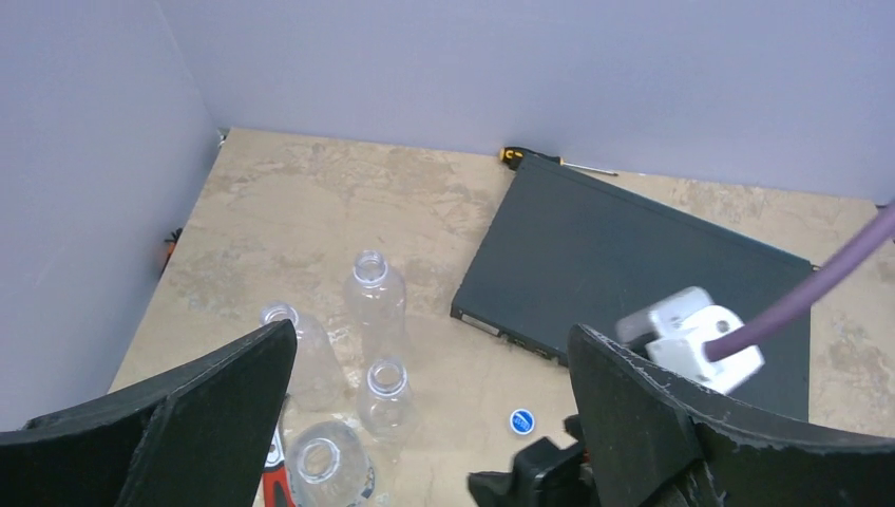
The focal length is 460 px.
Seen from the reverse side of a transparent slide of this photo, which side of the blue cap at 520,417 is the bottle at 330,474 on: right or left?
Answer: Right
Putting the blue cap at 520,417 and the bottle at 330,474 in a lunchbox without changing their sideways order in the image, on which side does the blue cap at 520,417 end up: right or left?
Answer: Right
